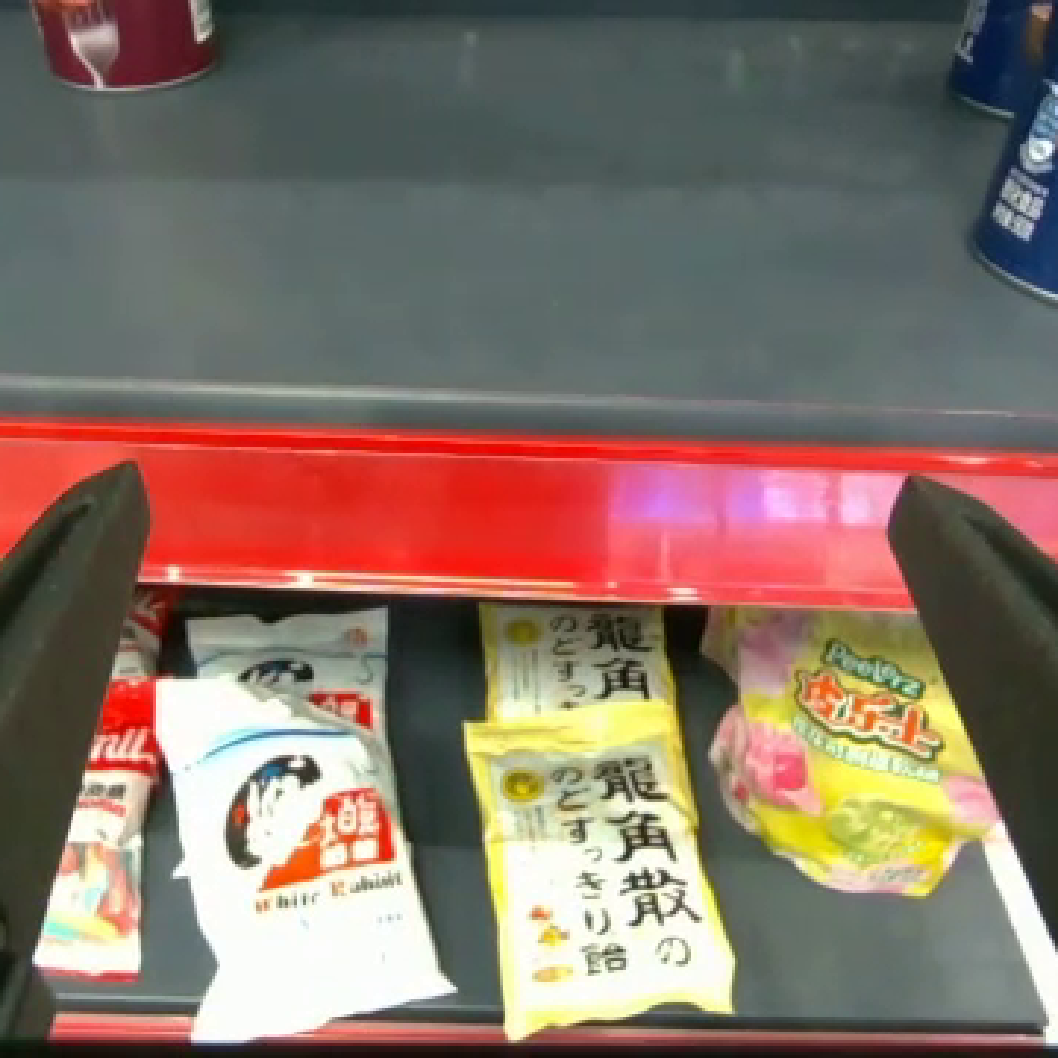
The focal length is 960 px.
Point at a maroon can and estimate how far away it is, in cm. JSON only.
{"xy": [124, 45], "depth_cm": 30.2}
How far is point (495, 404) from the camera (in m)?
0.195
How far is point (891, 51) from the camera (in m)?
0.341
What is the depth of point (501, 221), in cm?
25.0
